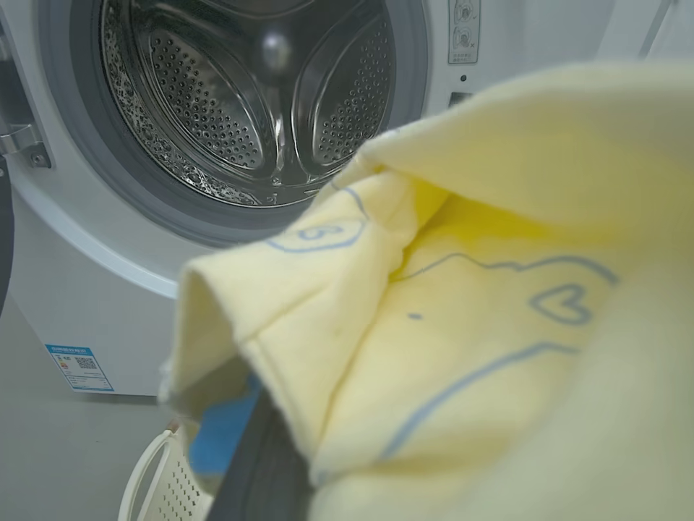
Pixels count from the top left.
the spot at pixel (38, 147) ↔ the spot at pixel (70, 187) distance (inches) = 1.8
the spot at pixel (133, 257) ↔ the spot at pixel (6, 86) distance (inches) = 7.8
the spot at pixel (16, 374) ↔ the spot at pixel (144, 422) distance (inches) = 9.7
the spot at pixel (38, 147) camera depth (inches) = 12.5
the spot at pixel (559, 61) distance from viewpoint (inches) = 11.3
